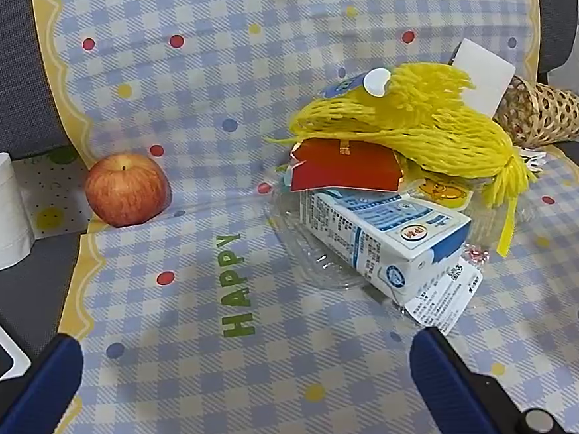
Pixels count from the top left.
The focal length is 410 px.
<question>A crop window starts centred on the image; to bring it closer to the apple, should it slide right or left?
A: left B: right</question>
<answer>A</answer>
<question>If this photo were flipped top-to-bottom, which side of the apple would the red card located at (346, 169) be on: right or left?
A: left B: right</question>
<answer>B</answer>
